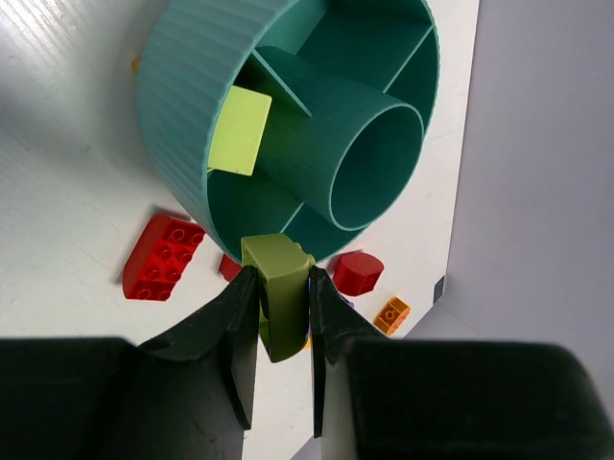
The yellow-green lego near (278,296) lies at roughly 13.1 cm from the camera.
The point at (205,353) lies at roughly 6.7 cm from the camera.
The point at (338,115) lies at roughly 15.0 cm from the camera.
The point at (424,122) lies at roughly 22.0 cm from the camera.
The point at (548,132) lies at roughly 39.5 cm from the camera.
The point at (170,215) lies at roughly 25.5 cm from the camera.
